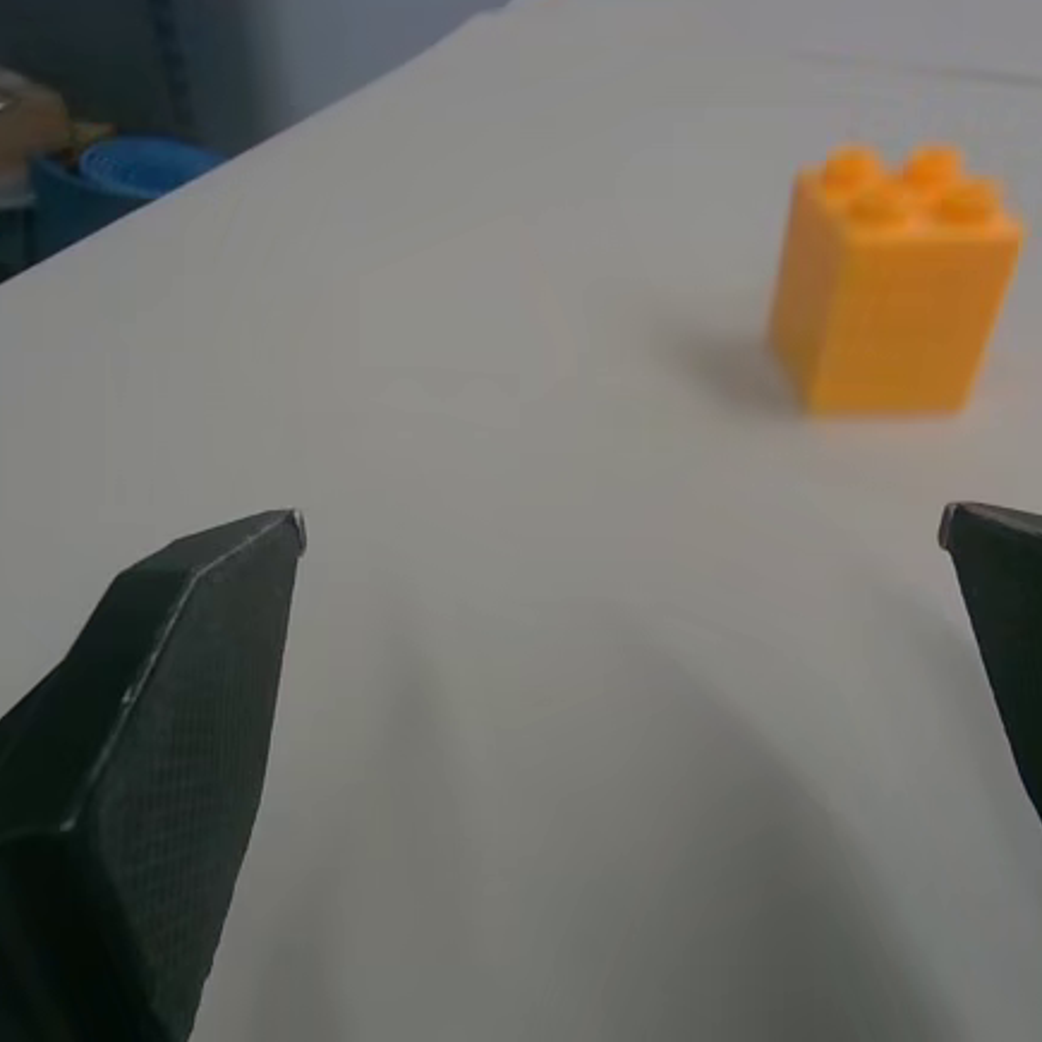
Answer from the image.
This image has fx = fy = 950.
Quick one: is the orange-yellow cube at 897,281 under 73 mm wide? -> yes
